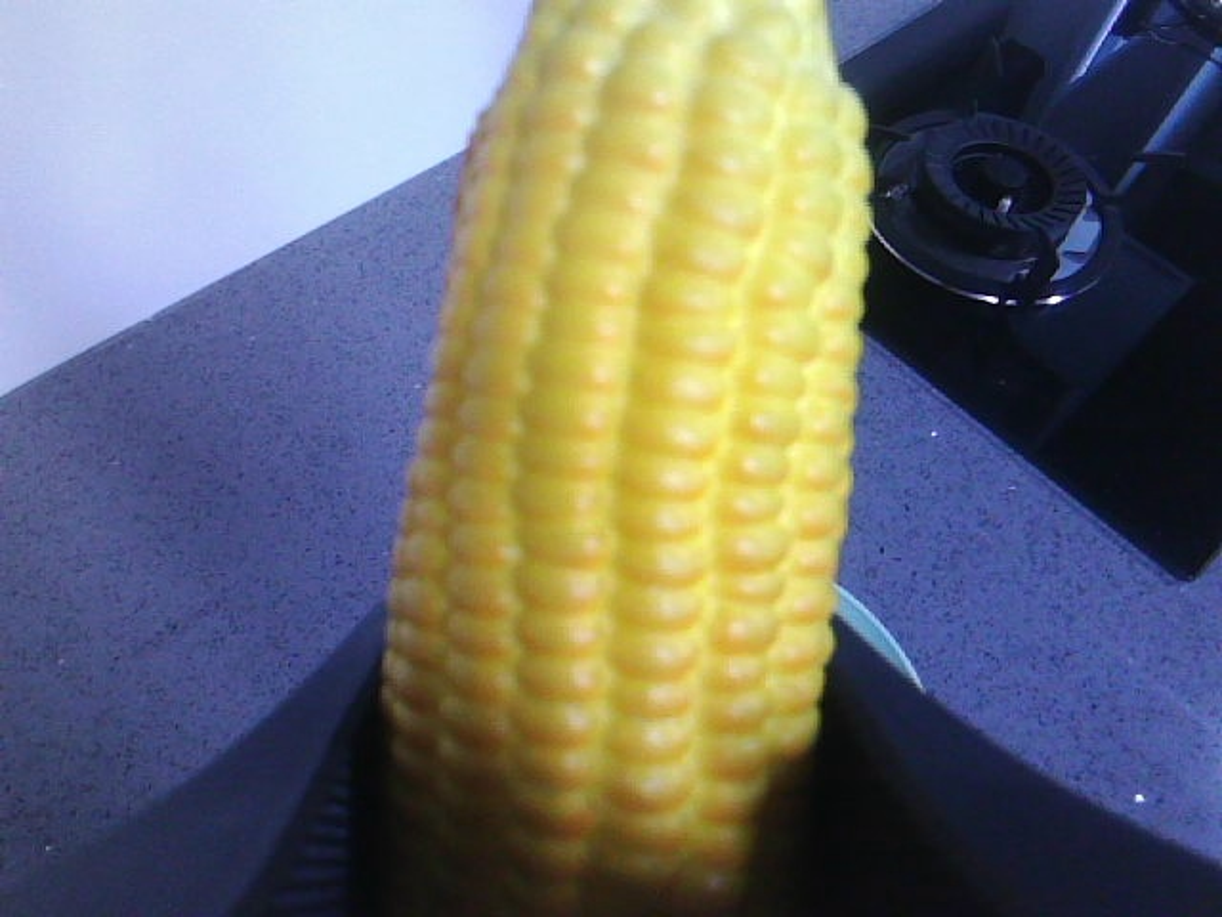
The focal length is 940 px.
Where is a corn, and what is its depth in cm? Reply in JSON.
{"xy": [617, 549], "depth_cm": 8.2}
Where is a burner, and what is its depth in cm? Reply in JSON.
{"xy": [986, 205], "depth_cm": 61.9}
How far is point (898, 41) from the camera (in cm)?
76.5
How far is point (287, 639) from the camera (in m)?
0.468
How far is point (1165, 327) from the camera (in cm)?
61.1
